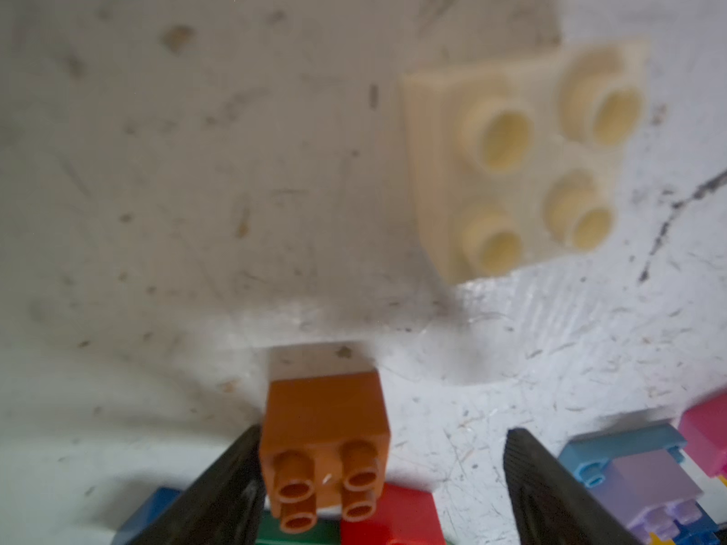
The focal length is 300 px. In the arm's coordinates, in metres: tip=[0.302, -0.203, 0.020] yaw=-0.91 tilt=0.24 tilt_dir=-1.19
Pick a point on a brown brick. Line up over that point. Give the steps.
Brown brick: at (326, 448)
Where the gripper would land: (388, 444)
Gap right in the picture ≈ -0.018 m
Gap up in the picture ≈ 0.018 m
Picture right, in the arm's axes = (cos(yaw), sin(yaw)) = (cos(-0.91), sin(-0.91)) = (0.614, -0.790)
Picture up, in the arm's axes = (-sin(yaw), cos(yaw)) = (0.790, 0.614)
Move = gap right × picture right + gap up × picture up = -0.018 × (0.614, -0.790) + 0.018 × (0.790, 0.614) = (0.003, 0.025) m
Goal = tip + move = (0.302, -0.203) + (0.003, 0.025) = (0.305, -0.178) m
Distance to move = √(0.003² + 0.025²) = 0.025 m
Already lined up (within 0.02 m)? 0.025 ≥ 0.02, so no
